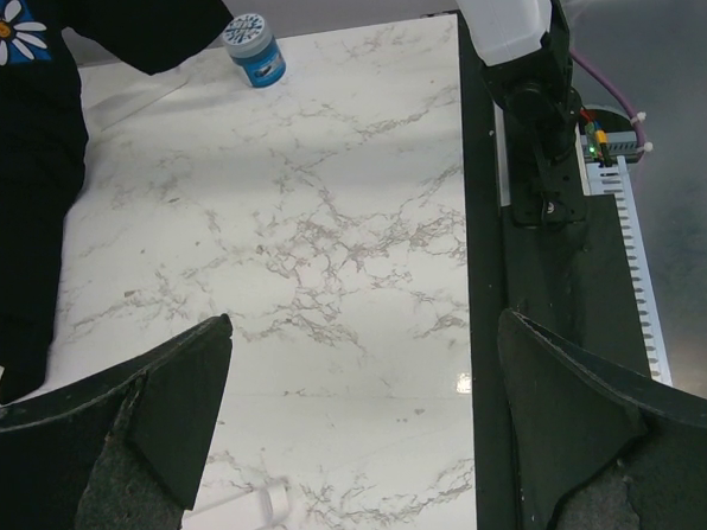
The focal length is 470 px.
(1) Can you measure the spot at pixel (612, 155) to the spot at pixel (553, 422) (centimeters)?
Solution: 46.7 cm.
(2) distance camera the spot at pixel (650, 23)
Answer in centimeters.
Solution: 54.8 cm.
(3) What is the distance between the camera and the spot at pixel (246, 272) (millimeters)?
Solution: 521 mm.
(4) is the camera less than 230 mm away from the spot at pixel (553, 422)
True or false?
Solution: True.
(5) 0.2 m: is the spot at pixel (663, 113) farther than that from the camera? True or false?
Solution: True.
